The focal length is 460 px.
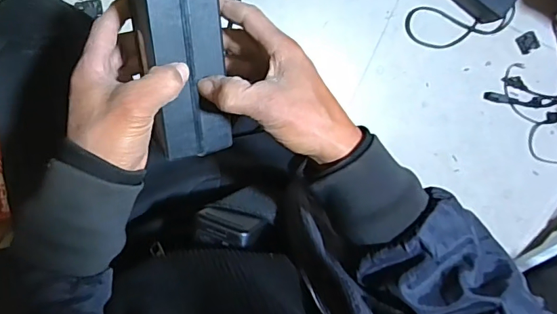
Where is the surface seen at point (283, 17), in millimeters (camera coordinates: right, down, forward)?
(8, -291, 935)

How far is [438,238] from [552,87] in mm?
851

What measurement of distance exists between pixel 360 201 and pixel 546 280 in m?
0.889

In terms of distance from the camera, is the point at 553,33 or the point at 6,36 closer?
the point at 6,36

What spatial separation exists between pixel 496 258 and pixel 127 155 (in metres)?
0.295

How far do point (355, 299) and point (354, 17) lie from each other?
768 mm

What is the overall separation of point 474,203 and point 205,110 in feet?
2.746

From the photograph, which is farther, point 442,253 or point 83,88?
point 442,253

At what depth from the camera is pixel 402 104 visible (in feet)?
3.293

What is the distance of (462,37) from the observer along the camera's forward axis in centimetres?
101.7

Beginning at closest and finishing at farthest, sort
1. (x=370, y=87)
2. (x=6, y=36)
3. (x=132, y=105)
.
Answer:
(x=132, y=105) < (x=6, y=36) < (x=370, y=87)

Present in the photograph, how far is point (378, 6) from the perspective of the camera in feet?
3.163

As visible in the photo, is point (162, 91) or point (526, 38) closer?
point (162, 91)

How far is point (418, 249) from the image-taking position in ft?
1.192

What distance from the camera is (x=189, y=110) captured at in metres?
0.353

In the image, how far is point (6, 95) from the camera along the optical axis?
19.67 inches

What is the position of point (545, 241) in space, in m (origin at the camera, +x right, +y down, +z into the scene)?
(0.568, 0.174, 1.091)

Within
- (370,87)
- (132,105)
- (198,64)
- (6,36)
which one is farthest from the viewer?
(370,87)

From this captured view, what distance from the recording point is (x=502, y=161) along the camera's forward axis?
1.061 metres

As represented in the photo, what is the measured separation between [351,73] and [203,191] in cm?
57.7

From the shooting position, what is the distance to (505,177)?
3.475ft

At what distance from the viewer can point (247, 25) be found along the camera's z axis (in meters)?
0.358

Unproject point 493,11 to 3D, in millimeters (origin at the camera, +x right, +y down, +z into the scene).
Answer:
(434, -301, 960)
